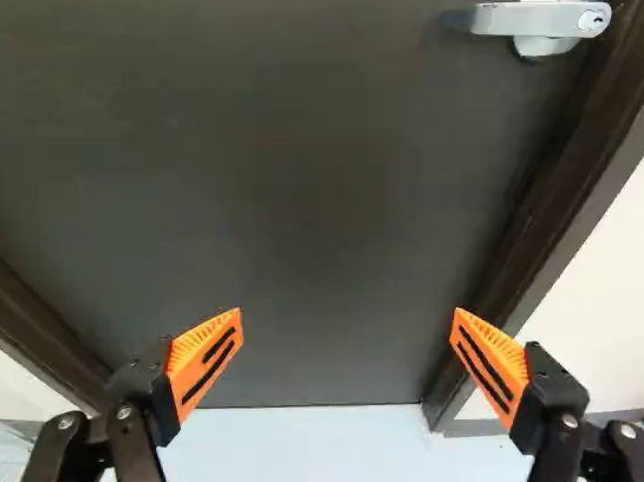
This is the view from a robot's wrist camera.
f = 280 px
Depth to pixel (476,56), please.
12.5 inches.
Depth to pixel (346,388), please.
32.9 inches.
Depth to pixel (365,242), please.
19.2 inches.
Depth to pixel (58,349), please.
25.4 inches.
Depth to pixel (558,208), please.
14.3 inches.
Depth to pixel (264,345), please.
27.6 inches.
